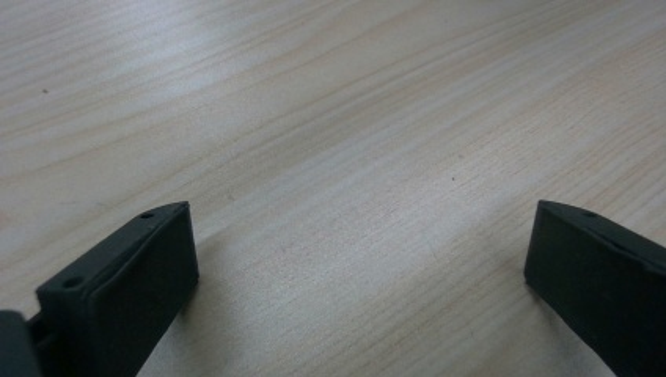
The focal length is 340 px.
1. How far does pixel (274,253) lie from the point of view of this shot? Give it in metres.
Around 0.127 m
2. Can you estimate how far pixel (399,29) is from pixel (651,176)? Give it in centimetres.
Around 13.3 cm
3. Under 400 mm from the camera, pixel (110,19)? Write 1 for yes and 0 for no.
1
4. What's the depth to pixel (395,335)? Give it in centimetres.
Around 11.4 cm
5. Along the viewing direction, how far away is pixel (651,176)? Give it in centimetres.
Around 14.2 cm
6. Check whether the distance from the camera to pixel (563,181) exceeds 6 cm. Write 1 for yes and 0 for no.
1
